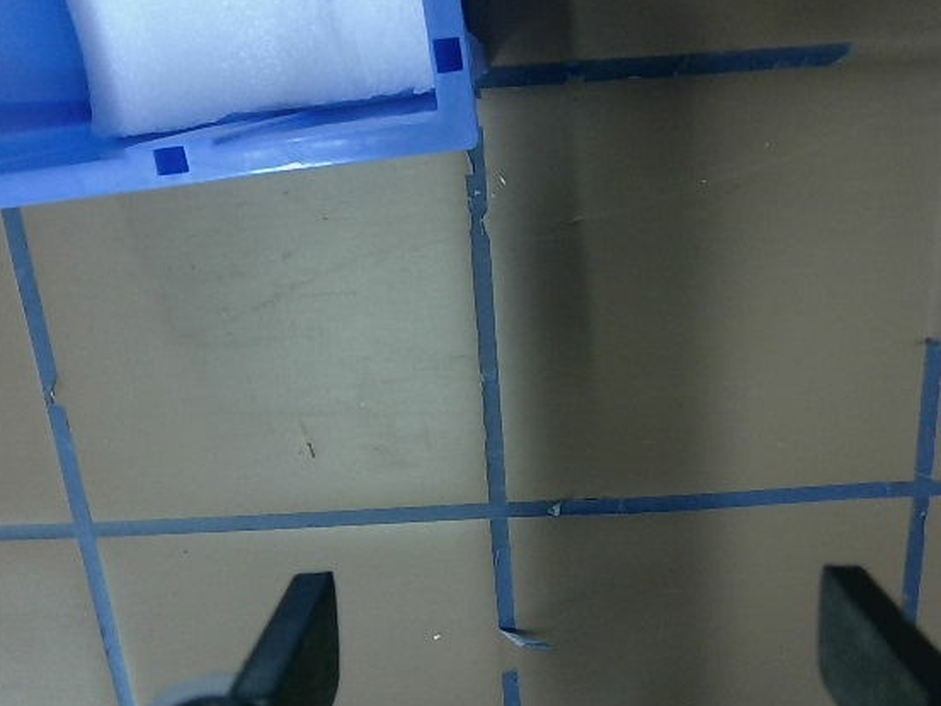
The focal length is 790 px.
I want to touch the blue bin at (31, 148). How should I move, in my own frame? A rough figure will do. left by 21cm, up by 10cm, forward by 17cm
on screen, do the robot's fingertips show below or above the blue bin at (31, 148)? below
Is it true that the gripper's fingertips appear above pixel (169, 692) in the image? yes
